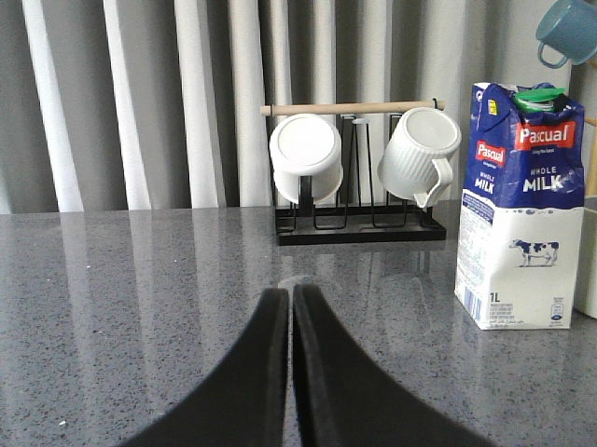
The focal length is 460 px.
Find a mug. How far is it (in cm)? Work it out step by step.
Position in the image: (413, 168)
Endpoints: (402, 198), (443, 113)
Span in pixels = sqrt((443 - 402)^2 + (198 - 113)^2) = 94 px
Real span ≈ 11.6 cm
Depth = focal length * real span / span in pixels = 460 * 11.6 / 94 = 56.8 cm
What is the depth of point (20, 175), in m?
0.771
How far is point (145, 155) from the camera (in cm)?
73.9
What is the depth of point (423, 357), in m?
0.349
